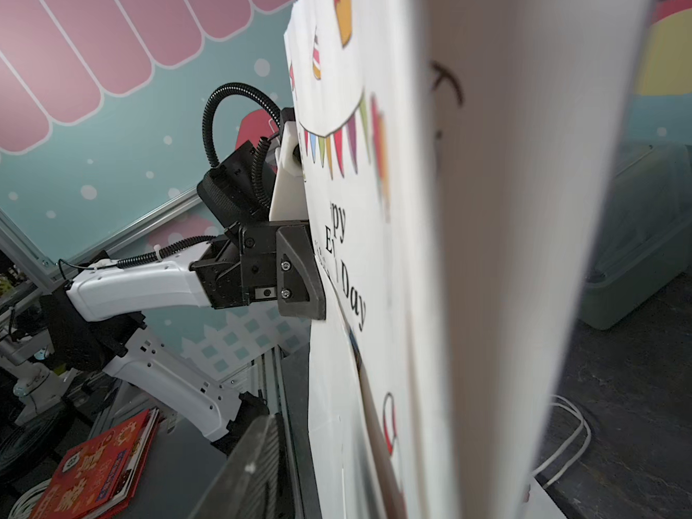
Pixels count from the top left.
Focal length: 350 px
- How much greater is the camera distance to pixel (x=171, y=186) than to pixel (x=130, y=348)? Reply in plain English.
- 9.3 in.
- What distance separates pixel (x=278, y=332) from the camera? Reply in plain English.
- Estimated at 35.6 in.
- Tell me: pixel (x=136, y=34) or pixel (x=666, y=409), which is nearer the camera? Reply in plain English.
- Pixel (x=666, y=409).
- Report the depth value at pixel (x=51, y=105). Reply in plain English.
- Roughly 24.1 in from the viewpoint.
- How far from the camera would you say pixel (x=88, y=107) is? Reply in plain English.
- About 24.8 in from the camera.
- Estimate the distance that separates pixel (x=51, y=105) and pixel (x=130, y=348). Reply in plain English.
- Approximately 18.1 in.
